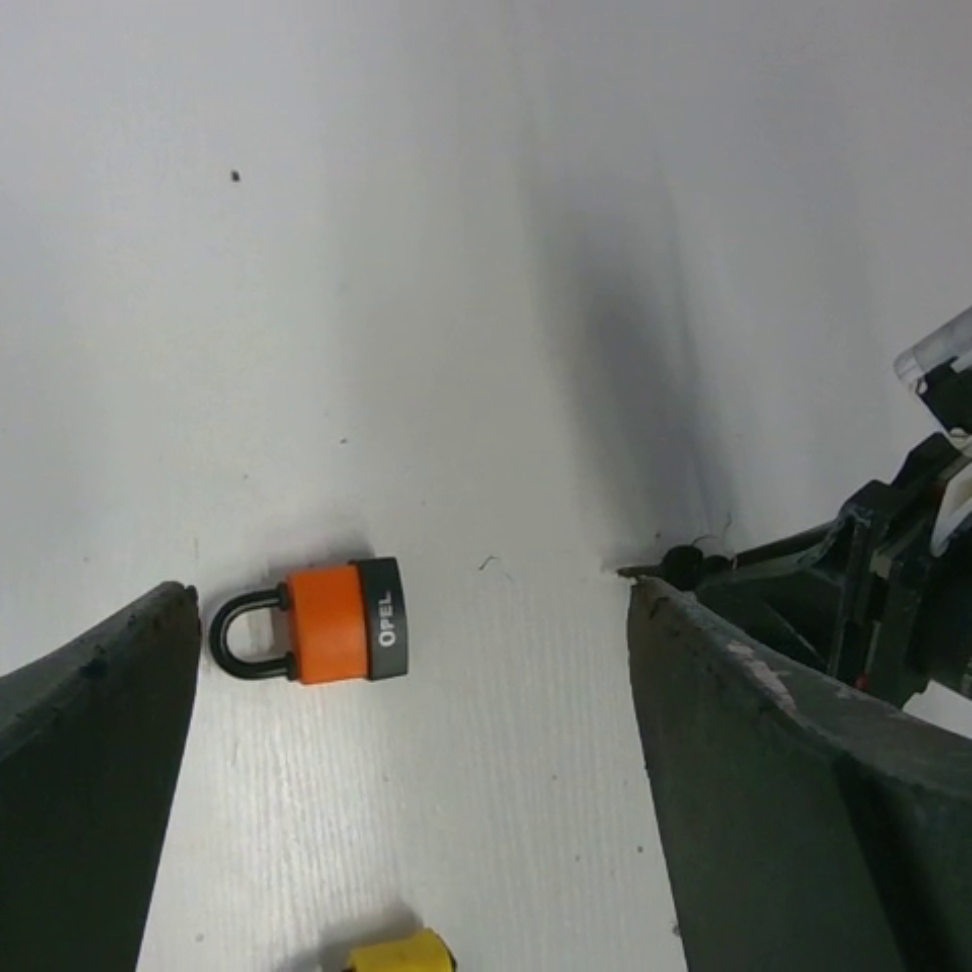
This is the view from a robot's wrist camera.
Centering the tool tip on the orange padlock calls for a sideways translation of 3 centimetres left.
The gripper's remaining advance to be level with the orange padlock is 9 centimetres.
